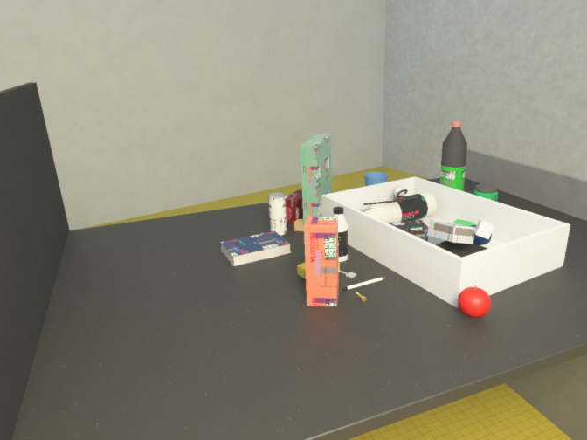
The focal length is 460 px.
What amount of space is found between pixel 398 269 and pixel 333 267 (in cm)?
25.4

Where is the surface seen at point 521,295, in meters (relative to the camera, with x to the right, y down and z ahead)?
(0.545, 0.181, 1.070)

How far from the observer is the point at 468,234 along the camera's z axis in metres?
1.225

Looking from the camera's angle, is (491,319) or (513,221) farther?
(513,221)

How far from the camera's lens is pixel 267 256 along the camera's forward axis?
52.64 inches

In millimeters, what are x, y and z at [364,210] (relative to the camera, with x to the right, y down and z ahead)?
(230, -29, 1472)

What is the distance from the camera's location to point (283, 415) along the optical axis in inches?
29.87

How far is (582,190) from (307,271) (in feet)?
3.522

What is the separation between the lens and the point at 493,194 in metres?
1.485

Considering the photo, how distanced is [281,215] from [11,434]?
896 millimetres

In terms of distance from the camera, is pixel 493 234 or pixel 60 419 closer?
pixel 60 419

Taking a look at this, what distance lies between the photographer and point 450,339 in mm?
925

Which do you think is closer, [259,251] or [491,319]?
[491,319]

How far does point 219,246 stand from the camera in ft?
4.720

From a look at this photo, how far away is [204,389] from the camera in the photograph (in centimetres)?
82.9

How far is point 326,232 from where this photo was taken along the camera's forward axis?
1008mm

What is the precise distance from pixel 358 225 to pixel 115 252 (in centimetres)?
73.6

